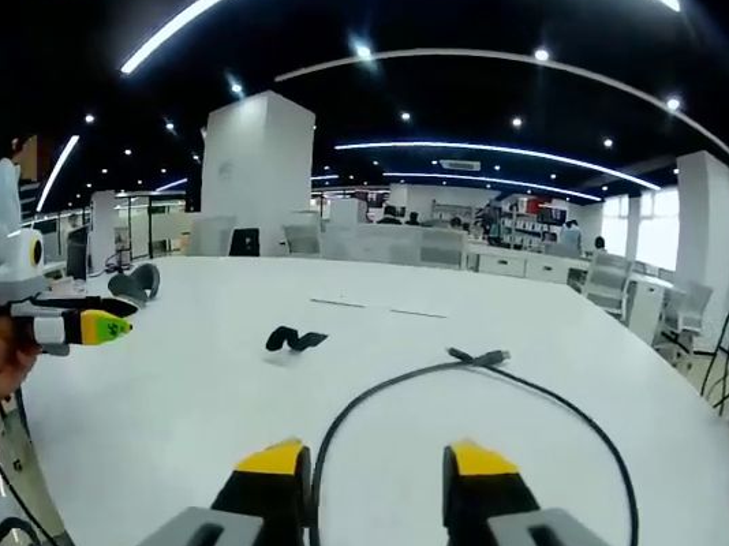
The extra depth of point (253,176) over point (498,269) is 0.58m.
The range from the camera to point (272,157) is 2.83m.
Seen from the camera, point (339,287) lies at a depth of 0.73m.
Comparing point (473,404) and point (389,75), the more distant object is point (389,75).
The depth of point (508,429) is 0.20m.
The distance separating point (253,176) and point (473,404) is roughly 3.03m.
